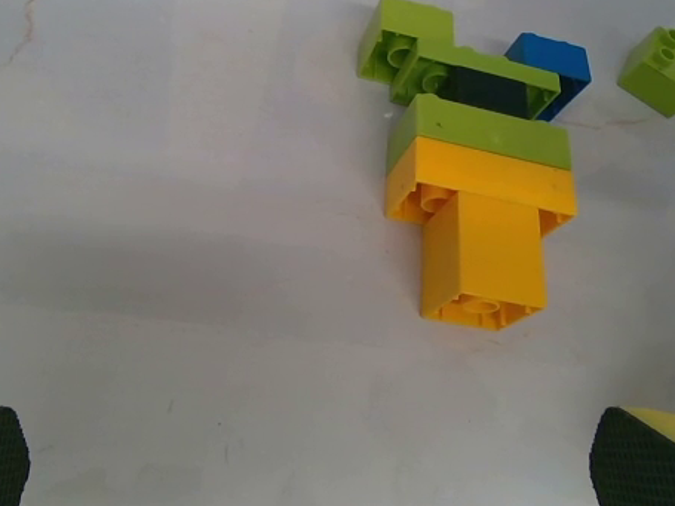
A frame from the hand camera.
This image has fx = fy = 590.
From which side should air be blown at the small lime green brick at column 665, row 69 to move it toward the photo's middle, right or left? Right
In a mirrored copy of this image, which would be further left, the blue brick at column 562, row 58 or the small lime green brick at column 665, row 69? The small lime green brick
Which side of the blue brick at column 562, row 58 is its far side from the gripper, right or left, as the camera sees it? Right
